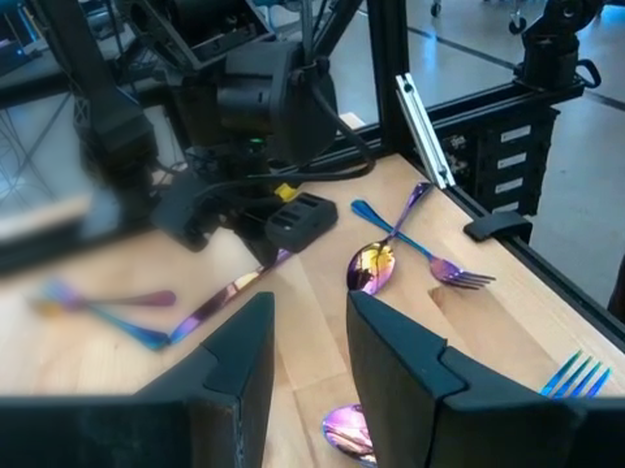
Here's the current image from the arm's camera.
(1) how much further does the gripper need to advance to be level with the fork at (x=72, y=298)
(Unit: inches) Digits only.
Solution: 12.9
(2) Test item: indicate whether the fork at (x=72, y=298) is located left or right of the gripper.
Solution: left
